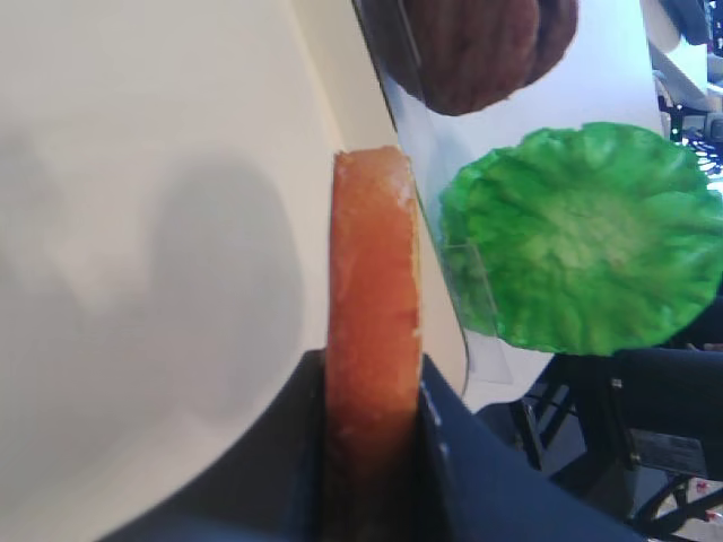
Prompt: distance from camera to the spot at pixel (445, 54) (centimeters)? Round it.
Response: I'd say 23 cm.

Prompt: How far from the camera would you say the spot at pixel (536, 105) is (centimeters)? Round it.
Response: 40 cm from the camera.

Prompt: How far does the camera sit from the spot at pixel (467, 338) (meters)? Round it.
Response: 0.29 m from the camera.

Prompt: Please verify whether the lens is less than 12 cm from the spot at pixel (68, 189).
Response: nope

